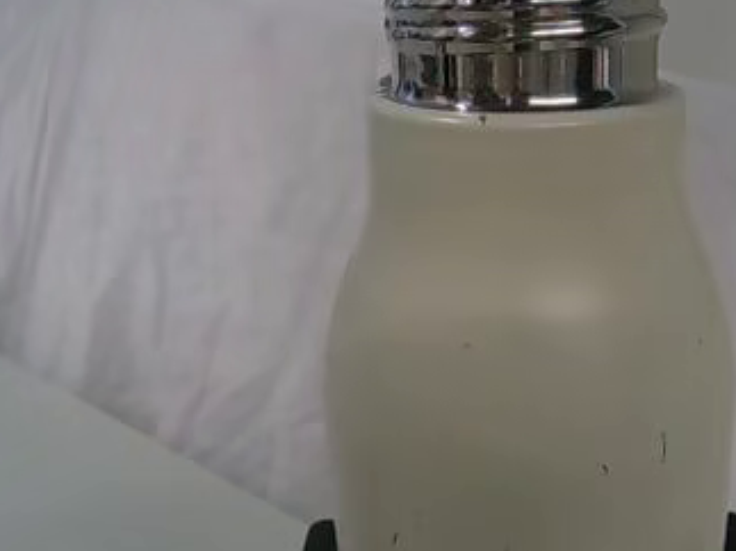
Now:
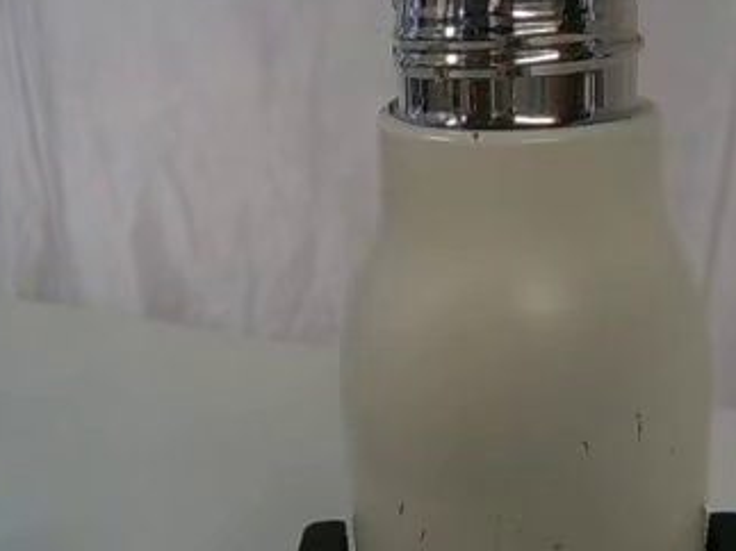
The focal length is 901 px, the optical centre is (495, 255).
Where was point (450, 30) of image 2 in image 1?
moved
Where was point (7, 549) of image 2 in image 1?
out of view
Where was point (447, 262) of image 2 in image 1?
moved
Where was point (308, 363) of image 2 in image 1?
[234, 506]
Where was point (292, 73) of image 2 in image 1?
[310, 208]
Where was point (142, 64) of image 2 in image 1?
[166, 145]
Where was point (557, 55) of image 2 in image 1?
moved
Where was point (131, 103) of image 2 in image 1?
[142, 176]
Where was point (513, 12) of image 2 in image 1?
moved
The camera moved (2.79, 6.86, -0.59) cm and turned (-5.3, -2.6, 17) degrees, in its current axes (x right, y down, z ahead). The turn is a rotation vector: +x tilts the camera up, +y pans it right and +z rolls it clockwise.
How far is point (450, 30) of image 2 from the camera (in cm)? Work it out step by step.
Match in image 1: it moved, so can't triangulate
Depth by eye ≈ 14.6 cm
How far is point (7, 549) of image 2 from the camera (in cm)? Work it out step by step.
Match in image 1: out of view, so can't triangulate
Depth by eye ≈ 37.8 cm
